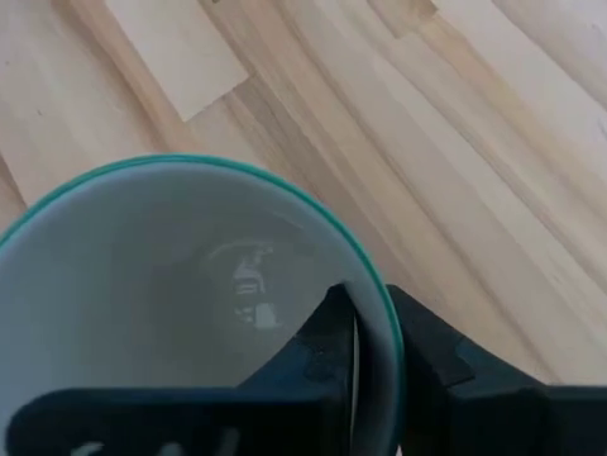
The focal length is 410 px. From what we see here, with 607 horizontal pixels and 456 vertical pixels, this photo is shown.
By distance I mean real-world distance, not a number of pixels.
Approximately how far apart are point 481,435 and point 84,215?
0.094 m

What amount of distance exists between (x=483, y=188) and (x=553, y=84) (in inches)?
2.39

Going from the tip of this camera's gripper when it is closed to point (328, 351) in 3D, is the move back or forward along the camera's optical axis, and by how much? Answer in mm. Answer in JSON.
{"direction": "back", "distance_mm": 39}

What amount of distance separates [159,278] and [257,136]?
102 millimetres

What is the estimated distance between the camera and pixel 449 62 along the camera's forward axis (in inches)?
7.71

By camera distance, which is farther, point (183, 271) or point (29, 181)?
point (29, 181)

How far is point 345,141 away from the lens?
197 mm

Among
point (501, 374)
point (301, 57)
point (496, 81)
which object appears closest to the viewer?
point (501, 374)

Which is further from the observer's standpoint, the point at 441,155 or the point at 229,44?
the point at 229,44

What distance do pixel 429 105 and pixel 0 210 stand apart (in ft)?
0.743

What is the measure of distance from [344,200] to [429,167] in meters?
0.042

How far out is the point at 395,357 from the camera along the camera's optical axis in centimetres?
8.1

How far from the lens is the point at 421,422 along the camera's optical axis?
2.84 inches

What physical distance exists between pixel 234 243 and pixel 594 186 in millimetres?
156

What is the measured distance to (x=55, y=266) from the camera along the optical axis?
0.335 feet

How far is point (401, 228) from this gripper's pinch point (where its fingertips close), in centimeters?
8.2

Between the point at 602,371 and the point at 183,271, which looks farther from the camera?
the point at 602,371

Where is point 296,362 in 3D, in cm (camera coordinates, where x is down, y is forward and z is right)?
(2.1, 6.6, -0.1)

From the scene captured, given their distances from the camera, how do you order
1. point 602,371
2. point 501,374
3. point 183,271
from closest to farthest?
1. point 501,374
2. point 183,271
3. point 602,371

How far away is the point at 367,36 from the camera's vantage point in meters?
0.207

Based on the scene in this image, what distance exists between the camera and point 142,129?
0.721 ft

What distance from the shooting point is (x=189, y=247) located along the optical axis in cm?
12.5

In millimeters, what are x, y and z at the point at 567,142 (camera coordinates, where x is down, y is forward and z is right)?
(-39, 177, 119)

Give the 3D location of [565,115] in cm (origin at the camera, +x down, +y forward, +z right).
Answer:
(-5.1, 18.0, 12.0)

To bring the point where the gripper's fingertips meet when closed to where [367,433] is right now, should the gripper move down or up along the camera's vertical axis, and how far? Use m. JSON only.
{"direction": "down", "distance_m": 0.023}

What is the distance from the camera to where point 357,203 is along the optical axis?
19.0cm

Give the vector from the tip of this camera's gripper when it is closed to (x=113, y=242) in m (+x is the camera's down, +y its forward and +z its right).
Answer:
(-0.015, 0.005, -0.069)
